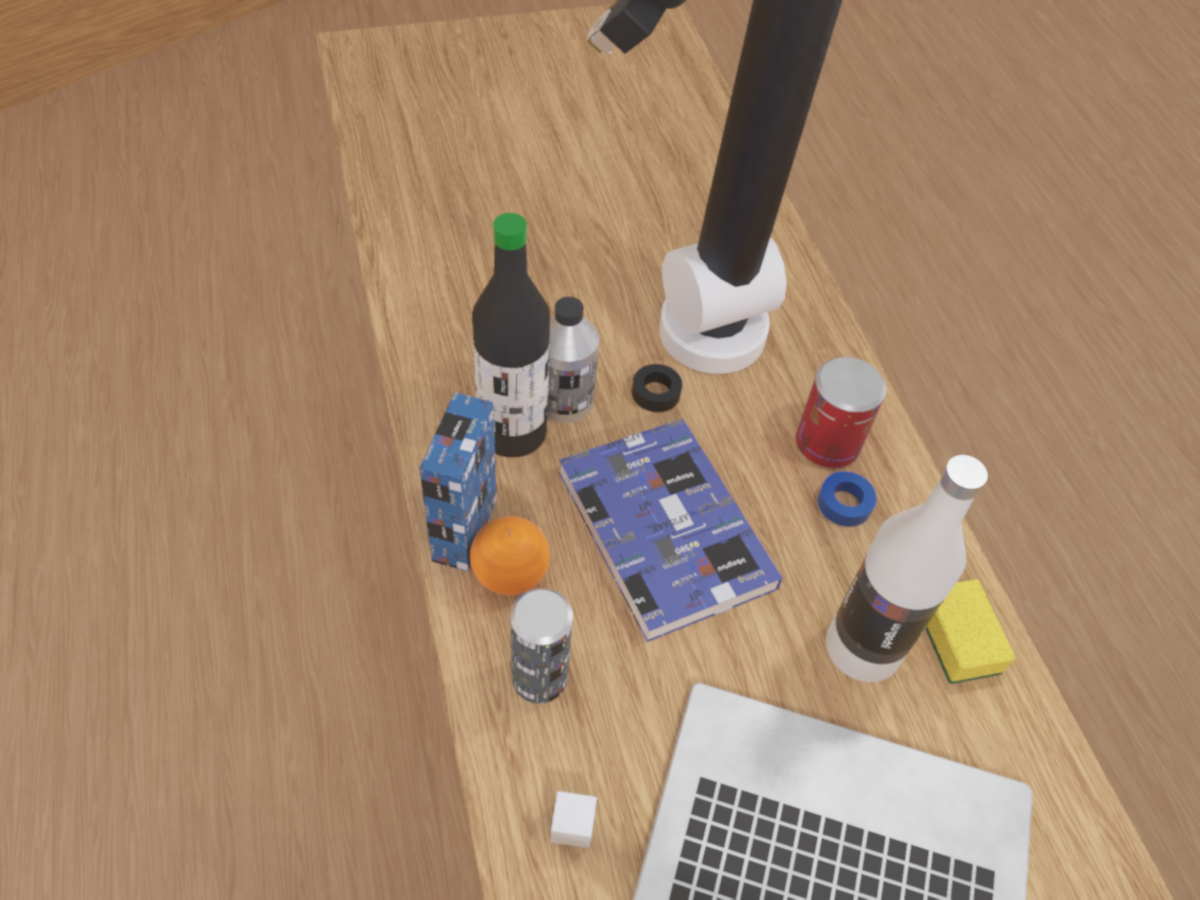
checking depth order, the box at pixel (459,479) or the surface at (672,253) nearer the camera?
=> the box at pixel (459,479)
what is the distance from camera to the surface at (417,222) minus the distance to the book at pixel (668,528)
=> around 11.1 inches
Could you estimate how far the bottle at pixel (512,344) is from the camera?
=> around 39.6 inches
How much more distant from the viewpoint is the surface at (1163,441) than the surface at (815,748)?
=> around 46.6 inches
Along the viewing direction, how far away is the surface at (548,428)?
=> around 46.5 inches
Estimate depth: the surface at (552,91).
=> around 60.8 inches
